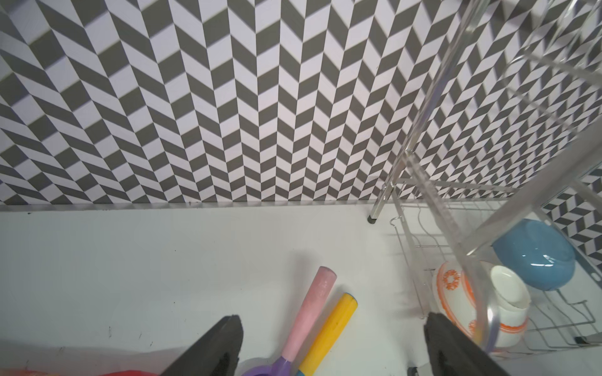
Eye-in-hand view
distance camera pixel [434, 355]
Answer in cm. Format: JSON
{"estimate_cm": 8.9}
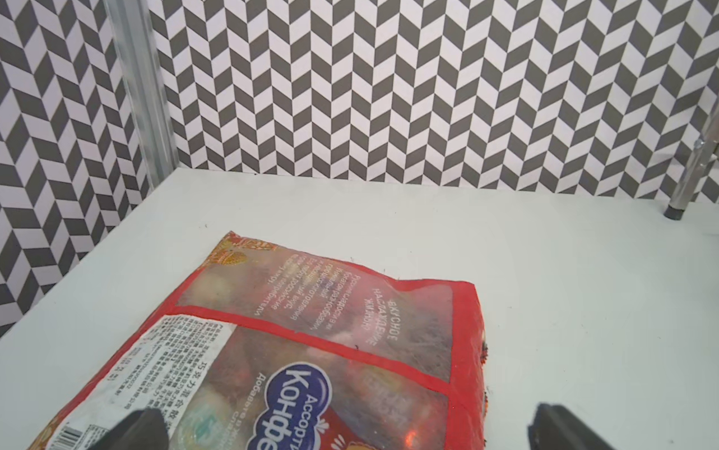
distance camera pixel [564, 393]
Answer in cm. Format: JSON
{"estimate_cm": 26.9}
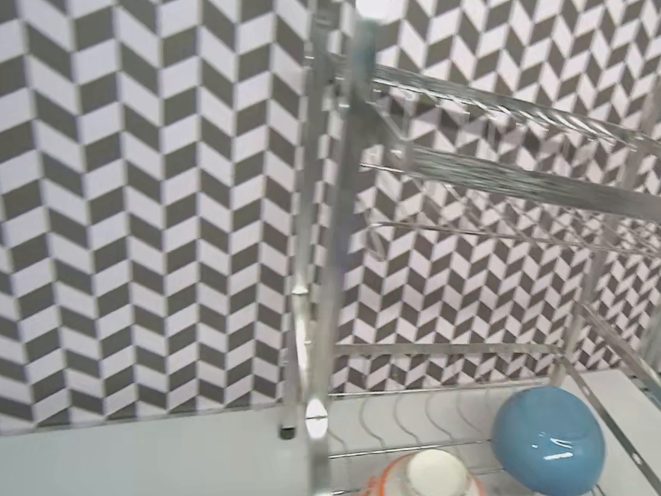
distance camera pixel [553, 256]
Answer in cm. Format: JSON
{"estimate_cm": 59.7}
